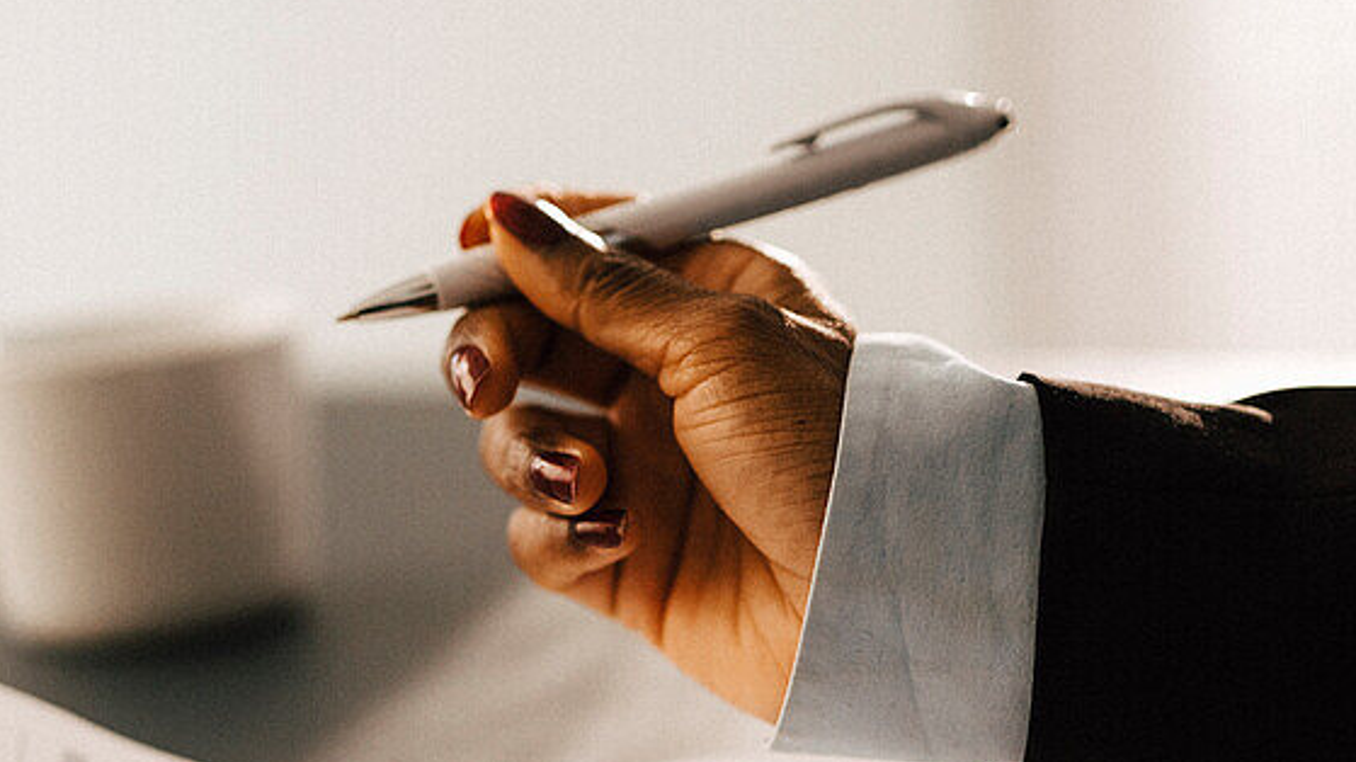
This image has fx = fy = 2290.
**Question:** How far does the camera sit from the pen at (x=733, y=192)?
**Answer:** 0.418 metres

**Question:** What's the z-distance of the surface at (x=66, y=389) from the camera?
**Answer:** 0.502 metres

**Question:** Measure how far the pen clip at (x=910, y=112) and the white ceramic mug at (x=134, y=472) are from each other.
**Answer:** 0.193 metres

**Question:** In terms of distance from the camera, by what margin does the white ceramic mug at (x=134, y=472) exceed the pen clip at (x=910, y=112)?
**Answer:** 0.094 metres

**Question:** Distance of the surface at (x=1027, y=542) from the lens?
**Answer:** 0.359 metres

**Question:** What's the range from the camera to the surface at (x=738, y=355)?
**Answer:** 0.385 metres

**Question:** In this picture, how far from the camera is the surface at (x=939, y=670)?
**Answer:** 0.368 metres

